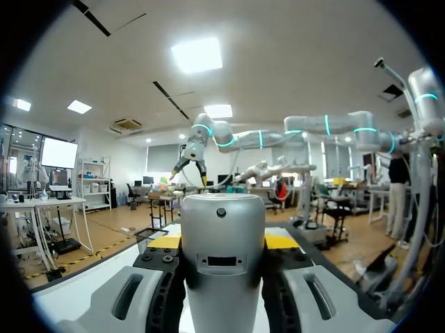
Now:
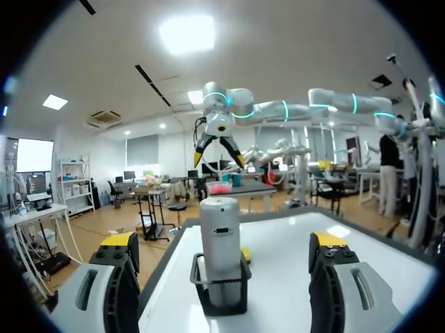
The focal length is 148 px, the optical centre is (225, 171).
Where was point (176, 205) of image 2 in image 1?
hidden
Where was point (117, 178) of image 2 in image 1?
[136, 182]
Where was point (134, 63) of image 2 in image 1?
[151, 80]
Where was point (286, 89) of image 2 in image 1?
[298, 104]
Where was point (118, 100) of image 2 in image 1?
[139, 111]
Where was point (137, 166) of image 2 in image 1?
[156, 172]
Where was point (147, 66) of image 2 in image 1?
[164, 83]
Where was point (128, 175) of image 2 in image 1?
[147, 180]
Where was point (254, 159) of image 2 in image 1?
[255, 174]
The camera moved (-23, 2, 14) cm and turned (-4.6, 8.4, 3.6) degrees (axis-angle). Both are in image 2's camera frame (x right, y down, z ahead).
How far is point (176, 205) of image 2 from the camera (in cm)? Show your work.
In image 1: hidden, so can't triangulate
Depth ≈ 237.1 cm
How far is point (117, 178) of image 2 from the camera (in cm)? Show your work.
In image 1: (136, 182)
Lens distortion: too large to triangulate
Depth ≈ 440.2 cm
